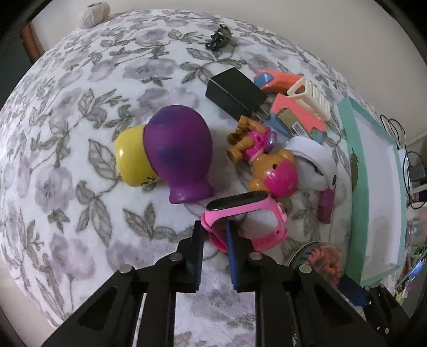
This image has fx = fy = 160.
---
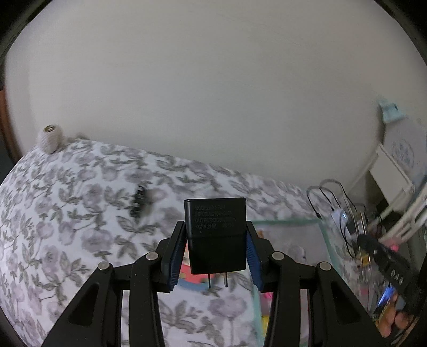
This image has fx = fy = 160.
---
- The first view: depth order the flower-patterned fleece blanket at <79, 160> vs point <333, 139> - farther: point <333, 139>
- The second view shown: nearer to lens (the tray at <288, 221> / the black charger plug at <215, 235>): the black charger plug
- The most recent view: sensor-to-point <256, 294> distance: 23.2 centimeters
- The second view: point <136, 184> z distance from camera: 37.6 centimeters
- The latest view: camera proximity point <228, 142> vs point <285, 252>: point <285, 252>
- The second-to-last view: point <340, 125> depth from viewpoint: 19.1 centimeters
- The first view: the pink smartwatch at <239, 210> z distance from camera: 10.7 centimeters
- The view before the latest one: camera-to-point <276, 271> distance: 6.5 centimeters
